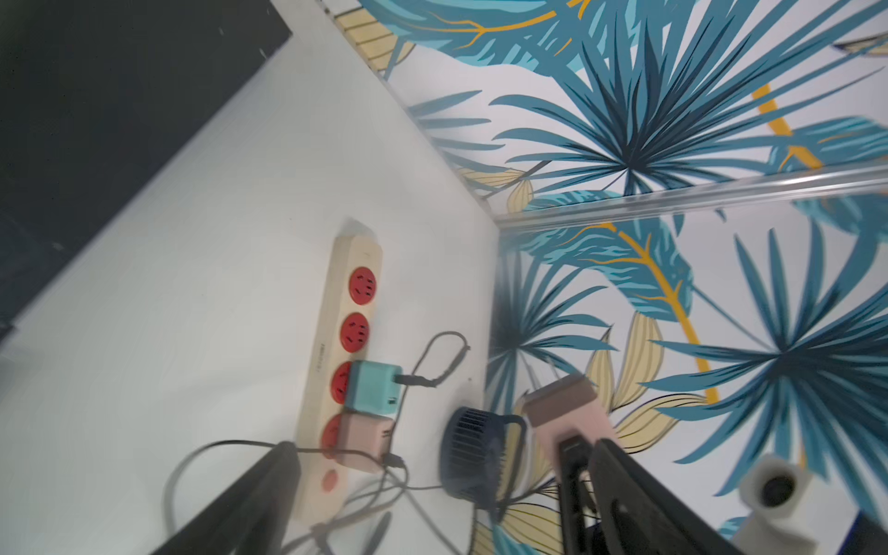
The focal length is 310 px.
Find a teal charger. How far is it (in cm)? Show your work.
Location: (374, 391)
Opposite edges: (348, 384), (400, 392)
Size in the image = sqrt((400 - 348)^2 + (392 - 384)^2) = 53 px
True size ≈ 5.0 cm
Depth = focal length * true size / size in the image = 310 * 5.0 / 53 = 29.2 cm
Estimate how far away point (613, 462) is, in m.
0.083
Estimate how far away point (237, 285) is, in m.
0.247
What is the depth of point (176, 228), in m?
0.216
